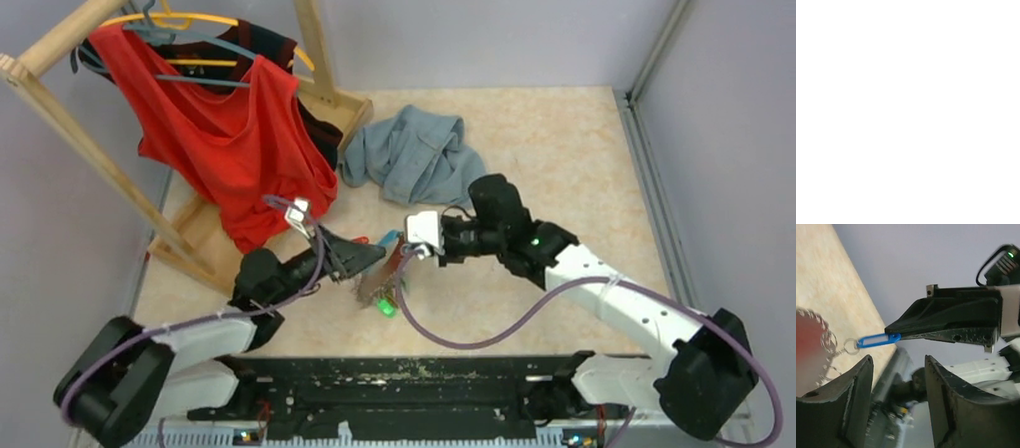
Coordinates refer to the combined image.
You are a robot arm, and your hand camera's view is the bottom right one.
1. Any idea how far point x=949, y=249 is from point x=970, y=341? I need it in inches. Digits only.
23.5
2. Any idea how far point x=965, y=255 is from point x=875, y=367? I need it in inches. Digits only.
20.8
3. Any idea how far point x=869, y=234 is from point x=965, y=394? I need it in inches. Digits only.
31.5
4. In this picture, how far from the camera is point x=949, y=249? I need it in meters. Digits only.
0.698
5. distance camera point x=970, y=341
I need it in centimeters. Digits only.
21.3
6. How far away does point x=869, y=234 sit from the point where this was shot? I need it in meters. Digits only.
0.725
